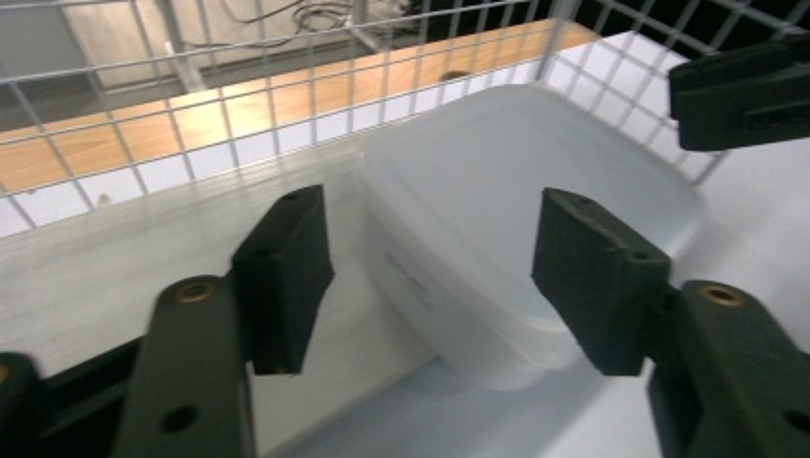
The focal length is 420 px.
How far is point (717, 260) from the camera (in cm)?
26.1
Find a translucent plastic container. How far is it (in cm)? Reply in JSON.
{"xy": [463, 166], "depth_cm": 16.7}
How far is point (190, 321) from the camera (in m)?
0.063
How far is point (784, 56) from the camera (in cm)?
16.7
